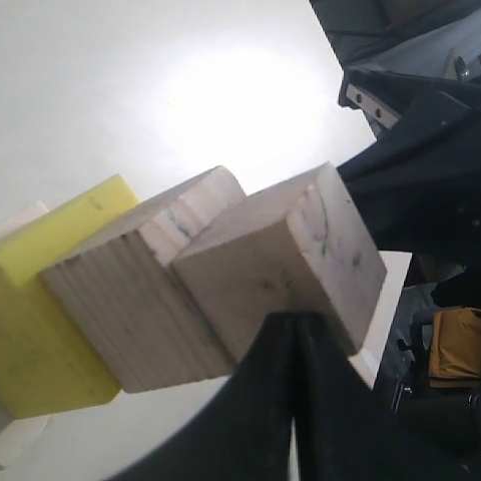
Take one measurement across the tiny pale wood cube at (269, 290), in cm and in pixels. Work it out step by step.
True size ≈ 5.2 cm
Edge pixels: (210, 322), (371, 238)
Size in pixels = √((371 - 210)² + (322 - 238)²) = 182 px
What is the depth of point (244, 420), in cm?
7.2
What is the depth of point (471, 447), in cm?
55.2
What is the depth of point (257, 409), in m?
0.075
